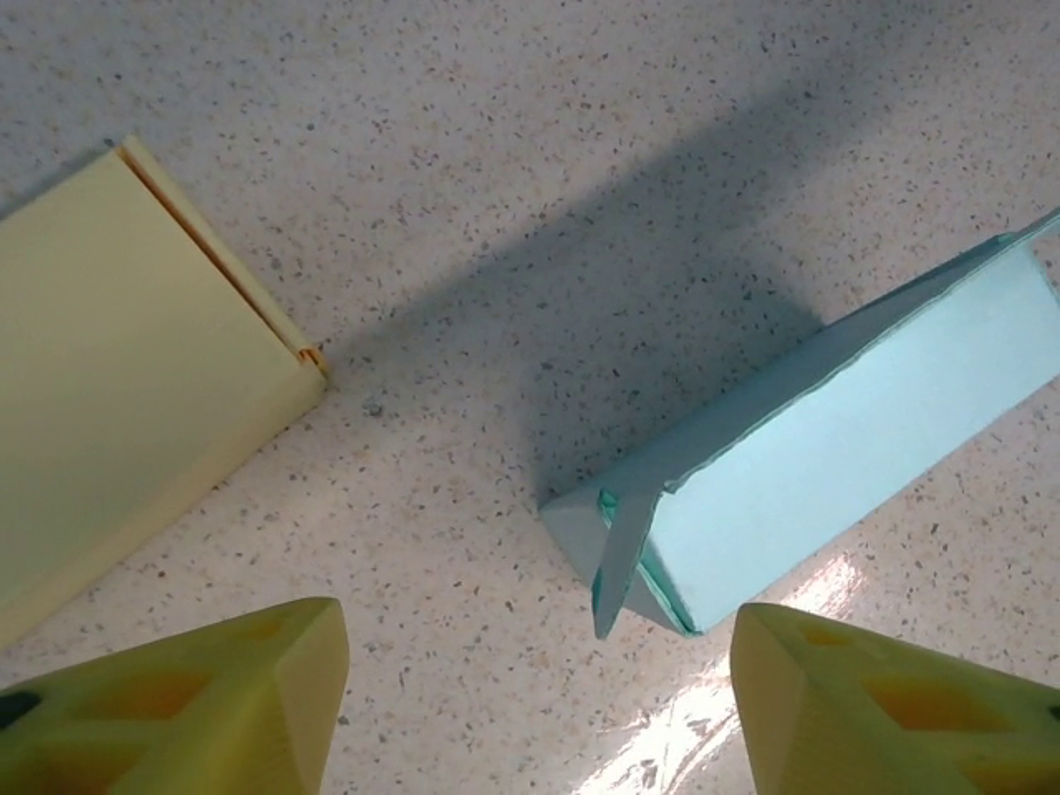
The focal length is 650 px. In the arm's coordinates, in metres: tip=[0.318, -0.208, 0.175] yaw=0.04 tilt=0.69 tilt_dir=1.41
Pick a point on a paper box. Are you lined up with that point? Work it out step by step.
Paper box: pixel (701, 517)
Going straight down, the gripper lands at: (471, 568)
Gap right in the image ≈ 0.051 m
Gap up in the image ≈ 0.019 m
Image right, in the arm's axes = (cos(yaw), sin(yaw)) = (cos(0.04), sin(0.04)) = (0.999, 0.040)
Image up, in the arm's axes = (-sin(yaw), cos(yaw)) = (-0.040, 0.999)
Move = gap right × image right + gap up × image up = 0.051 × (0.999, 0.040) + 0.019 × (-0.040, 0.999) = (0.050, 0.021) m
Goal = tip + move = (0.318, -0.208) + (0.050, 0.021) = (0.368, -0.187) m
Length of the move = √(0.050² + 0.021²) = 0.054 m
Lined up (within 0.02 m)? 0.054 ≥ 0.02, so no
